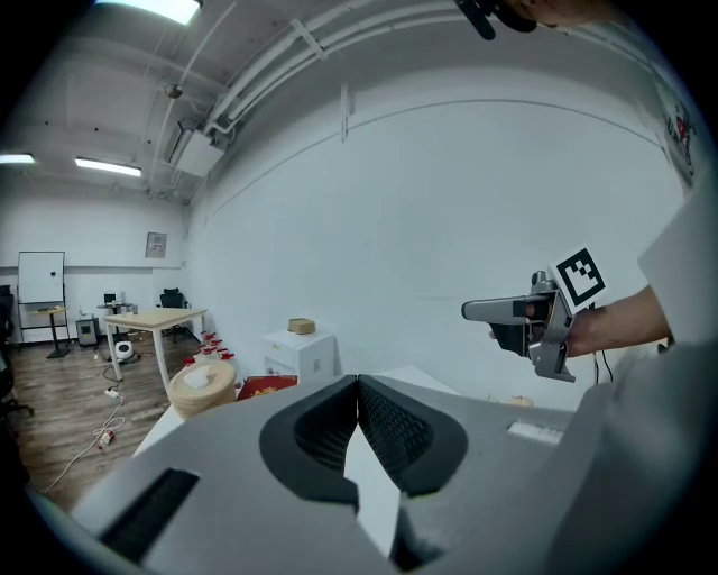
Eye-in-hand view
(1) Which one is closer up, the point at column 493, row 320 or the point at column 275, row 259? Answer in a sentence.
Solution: The point at column 493, row 320 is the nearer one.
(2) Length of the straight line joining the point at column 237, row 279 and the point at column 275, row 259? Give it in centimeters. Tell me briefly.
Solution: Roughly 67.5 cm.
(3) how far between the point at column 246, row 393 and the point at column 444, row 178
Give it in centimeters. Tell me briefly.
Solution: Estimated: 115.0 cm.
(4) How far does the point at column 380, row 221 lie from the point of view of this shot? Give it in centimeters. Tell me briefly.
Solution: Depth: 82.6 cm.
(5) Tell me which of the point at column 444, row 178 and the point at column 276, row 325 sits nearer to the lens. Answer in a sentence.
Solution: The point at column 444, row 178 is nearer.
